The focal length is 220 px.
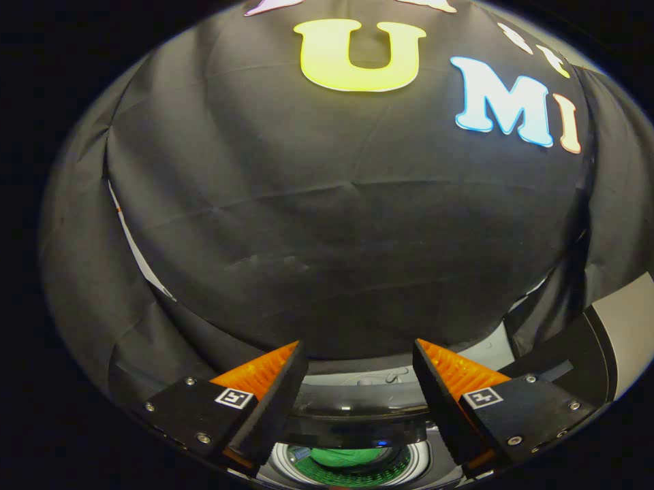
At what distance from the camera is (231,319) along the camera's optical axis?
0.657 m

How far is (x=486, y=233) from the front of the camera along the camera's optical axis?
58.1cm

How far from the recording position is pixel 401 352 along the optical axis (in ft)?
3.099

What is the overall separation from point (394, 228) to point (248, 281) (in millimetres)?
447

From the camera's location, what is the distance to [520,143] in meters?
0.397

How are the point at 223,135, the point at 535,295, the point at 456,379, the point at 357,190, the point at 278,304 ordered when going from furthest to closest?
the point at 535,295 → the point at 278,304 → the point at 357,190 → the point at 223,135 → the point at 456,379

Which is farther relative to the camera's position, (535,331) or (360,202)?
(535,331)

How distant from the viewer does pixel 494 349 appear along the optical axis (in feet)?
2.896

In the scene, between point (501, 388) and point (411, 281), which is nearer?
point (501, 388)

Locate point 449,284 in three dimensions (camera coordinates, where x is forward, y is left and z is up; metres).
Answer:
(0.700, -0.433, -0.163)

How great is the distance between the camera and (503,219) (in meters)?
0.547

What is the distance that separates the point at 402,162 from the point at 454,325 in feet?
2.791

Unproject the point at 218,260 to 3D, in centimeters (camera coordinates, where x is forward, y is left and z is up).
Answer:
(55.4, 29.6, -4.3)

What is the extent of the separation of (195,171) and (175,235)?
0.189m

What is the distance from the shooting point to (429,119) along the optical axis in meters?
0.428

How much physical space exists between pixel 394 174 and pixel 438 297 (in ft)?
1.773

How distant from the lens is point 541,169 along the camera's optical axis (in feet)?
1.376
